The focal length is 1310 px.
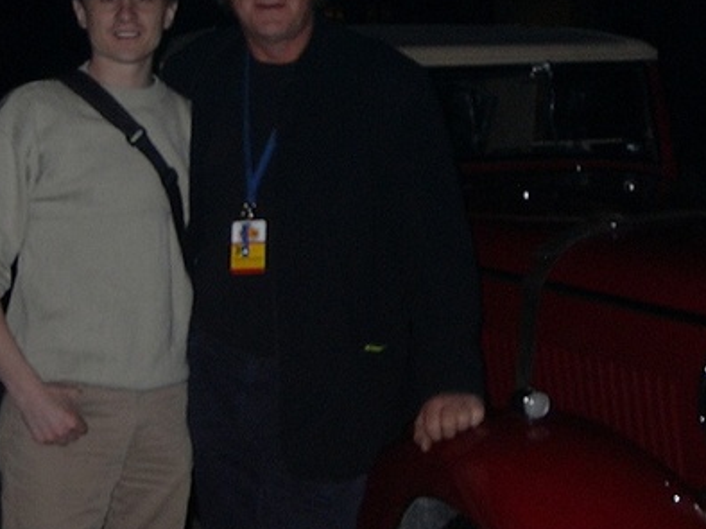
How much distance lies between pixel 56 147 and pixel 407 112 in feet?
2.29

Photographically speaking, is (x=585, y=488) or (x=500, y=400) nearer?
(x=585, y=488)

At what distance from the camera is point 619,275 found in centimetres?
284

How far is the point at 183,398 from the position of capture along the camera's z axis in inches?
109

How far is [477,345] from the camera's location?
2606 mm

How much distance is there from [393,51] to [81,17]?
0.67 metres

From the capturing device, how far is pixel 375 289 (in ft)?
8.54

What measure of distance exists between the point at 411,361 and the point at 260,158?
1.68ft

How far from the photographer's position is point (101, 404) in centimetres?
265

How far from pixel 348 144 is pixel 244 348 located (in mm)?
466

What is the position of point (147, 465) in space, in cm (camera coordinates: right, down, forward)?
(-43, 42, 278)

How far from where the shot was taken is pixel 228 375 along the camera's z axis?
2.68 meters

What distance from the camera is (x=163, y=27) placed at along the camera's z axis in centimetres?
278

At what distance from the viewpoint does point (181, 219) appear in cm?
272

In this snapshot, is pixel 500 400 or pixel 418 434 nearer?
pixel 418 434

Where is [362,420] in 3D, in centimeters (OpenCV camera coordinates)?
(2, 30, 258)

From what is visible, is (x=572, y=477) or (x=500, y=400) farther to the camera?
(x=500, y=400)

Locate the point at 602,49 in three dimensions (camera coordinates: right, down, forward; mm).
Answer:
(812, -699, 4223)

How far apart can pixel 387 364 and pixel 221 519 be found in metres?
0.51

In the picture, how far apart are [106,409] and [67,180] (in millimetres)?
469

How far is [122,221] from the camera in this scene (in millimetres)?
2627
